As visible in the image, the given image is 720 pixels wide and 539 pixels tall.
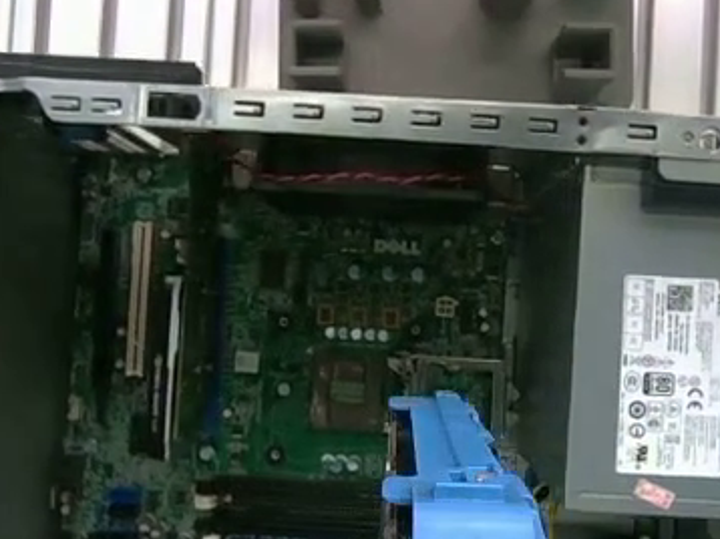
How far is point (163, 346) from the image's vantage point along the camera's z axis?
0.386 metres

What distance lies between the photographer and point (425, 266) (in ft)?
1.481

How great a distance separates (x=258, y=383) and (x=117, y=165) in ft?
0.483

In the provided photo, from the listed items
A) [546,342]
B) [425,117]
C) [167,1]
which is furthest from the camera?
[167,1]

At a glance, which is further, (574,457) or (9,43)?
(9,43)

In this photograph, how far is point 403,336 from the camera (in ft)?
1.475

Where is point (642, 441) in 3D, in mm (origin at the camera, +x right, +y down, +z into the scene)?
(110, 67, 304)

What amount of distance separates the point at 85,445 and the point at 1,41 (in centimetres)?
24.5

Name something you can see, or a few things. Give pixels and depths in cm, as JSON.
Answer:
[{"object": "motherboard", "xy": [344, 338], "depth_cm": 45.1}, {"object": "grey power-supply box", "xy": [666, 369], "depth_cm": 30.5}]

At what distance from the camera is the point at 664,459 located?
0.304 m

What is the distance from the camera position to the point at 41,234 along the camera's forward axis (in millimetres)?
398

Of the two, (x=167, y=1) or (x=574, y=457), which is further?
(x=167, y=1)

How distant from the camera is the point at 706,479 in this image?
30.2 centimetres

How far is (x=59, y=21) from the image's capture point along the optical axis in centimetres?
48.7

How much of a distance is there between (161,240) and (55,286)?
62mm

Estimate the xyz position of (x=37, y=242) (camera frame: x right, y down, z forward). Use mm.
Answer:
(-155, -13, 391)

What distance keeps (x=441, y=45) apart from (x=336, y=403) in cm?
21.5

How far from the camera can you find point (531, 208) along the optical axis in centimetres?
42.5
